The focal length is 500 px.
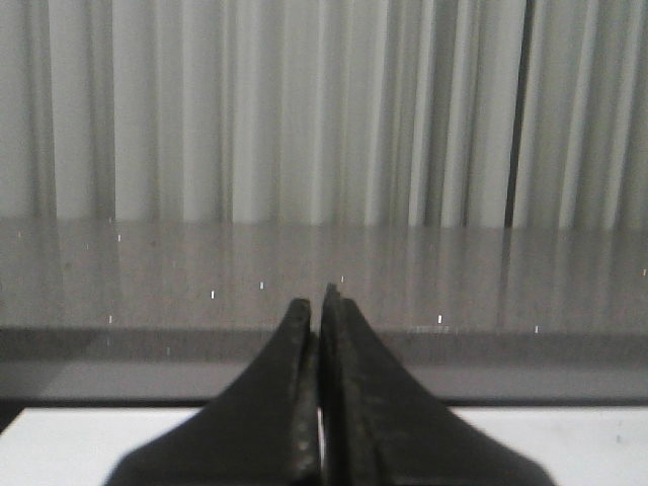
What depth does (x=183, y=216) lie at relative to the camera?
1.20 m

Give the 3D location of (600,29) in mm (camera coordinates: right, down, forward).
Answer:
(654, -452, 1186)

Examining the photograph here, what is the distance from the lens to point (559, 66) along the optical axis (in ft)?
3.95

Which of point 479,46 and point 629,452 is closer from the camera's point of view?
point 629,452

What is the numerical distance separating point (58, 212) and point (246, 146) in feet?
1.55

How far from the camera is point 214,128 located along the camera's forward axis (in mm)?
1199

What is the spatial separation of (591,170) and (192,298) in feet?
3.52

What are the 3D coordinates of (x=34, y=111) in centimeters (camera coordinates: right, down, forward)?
(-67.3, -25.2, 116.2)

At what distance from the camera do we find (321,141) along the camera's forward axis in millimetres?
1201

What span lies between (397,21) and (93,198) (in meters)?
0.84

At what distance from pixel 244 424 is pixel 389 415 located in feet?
0.07

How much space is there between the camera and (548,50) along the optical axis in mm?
1191

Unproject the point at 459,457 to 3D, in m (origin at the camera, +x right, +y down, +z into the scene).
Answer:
(0.016, 0.029, 0.061)

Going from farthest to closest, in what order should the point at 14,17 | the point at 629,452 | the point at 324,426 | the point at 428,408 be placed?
1. the point at 14,17
2. the point at 629,452
3. the point at 324,426
4. the point at 428,408

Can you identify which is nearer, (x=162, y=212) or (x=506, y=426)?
(x=506, y=426)

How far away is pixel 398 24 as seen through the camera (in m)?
1.17

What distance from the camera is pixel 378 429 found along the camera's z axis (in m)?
0.07

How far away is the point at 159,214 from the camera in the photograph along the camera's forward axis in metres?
1.22

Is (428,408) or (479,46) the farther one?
(479,46)

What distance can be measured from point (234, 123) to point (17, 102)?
490mm

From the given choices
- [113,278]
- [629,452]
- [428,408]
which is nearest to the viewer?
[428,408]

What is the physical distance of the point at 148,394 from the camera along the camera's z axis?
0.59 m

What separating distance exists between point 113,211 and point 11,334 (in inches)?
26.52
